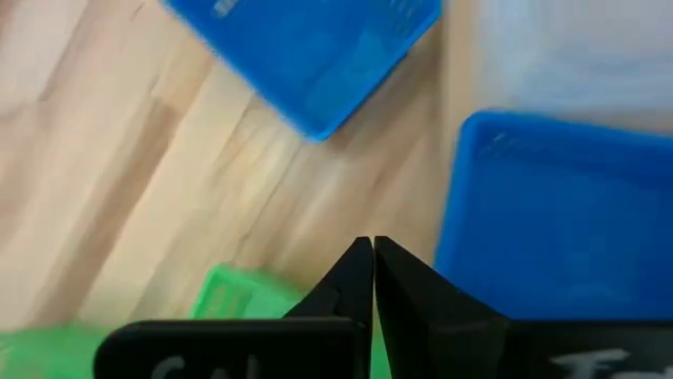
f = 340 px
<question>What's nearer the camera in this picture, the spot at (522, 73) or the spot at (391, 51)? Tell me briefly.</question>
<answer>the spot at (522, 73)</answer>
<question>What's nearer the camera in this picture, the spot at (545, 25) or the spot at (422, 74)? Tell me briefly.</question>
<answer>the spot at (545, 25)</answer>
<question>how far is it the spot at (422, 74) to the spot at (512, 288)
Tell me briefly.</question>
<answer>~16.0 centimeters</answer>
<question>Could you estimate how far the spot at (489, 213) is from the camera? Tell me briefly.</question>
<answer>Somewhere near 20.0 centimeters.</answer>
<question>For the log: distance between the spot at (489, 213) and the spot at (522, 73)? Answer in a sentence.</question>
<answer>My estimate is 8.4 centimeters.</answer>
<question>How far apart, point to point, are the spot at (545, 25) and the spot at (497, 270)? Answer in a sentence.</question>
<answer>That's roughly 14.6 centimeters.</answer>
